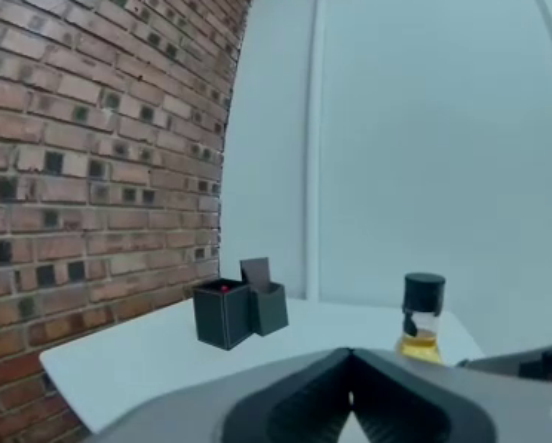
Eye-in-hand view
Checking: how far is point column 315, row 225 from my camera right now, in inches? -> 26.4 inches
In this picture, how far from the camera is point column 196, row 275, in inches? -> 31.1 inches
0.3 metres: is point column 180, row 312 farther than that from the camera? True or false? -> true
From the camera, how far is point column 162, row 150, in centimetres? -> 66.8 centimetres
